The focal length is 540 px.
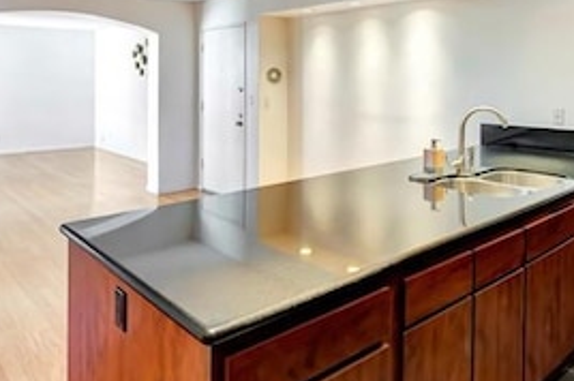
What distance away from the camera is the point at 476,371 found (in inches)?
78.7

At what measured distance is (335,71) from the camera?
5227 millimetres

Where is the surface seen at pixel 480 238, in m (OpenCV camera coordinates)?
(0.69, 0.15, 1.93)

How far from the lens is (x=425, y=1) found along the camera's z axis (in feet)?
13.7

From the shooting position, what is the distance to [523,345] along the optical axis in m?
2.27

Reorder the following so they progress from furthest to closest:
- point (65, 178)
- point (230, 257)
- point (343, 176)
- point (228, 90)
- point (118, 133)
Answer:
point (118, 133) → point (65, 178) → point (228, 90) → point (343, 176) → point (230, 257)

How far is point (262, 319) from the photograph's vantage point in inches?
50.1

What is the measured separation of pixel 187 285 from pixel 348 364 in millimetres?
475

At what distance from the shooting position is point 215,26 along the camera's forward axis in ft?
20.3

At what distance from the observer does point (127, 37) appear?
28.7 feet

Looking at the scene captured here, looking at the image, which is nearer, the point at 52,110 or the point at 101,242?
the point at 101,242

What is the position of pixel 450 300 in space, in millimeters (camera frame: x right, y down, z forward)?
(541, 342, 1820)

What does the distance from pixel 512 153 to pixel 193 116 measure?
426 cm

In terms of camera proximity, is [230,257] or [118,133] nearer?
[230,257]

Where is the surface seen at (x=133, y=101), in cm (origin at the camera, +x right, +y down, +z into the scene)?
(-251, -153, 883)

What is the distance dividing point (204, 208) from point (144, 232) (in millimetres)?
361

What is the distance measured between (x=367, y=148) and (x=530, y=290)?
2893mm

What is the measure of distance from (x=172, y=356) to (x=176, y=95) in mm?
5567

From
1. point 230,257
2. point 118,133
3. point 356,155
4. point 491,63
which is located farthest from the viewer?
point 118,133

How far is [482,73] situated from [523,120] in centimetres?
47

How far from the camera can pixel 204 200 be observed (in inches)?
93.3

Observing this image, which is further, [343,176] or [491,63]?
[491,63]

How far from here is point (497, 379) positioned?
83.9 inches
